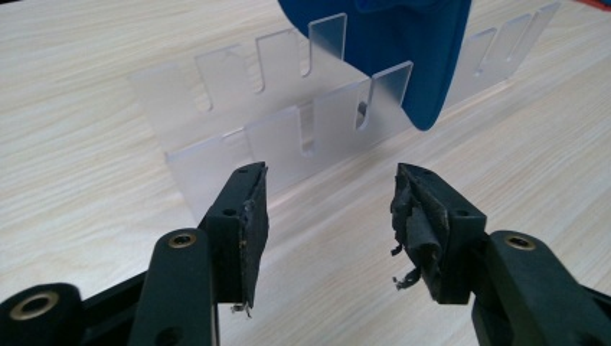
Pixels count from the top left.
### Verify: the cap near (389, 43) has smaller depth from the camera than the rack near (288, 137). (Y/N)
N.

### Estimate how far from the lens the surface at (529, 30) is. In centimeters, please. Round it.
23

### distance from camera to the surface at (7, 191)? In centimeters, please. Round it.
20

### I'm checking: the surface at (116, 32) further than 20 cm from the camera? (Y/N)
Y.

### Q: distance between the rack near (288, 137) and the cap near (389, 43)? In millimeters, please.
91

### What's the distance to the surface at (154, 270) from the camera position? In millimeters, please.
62

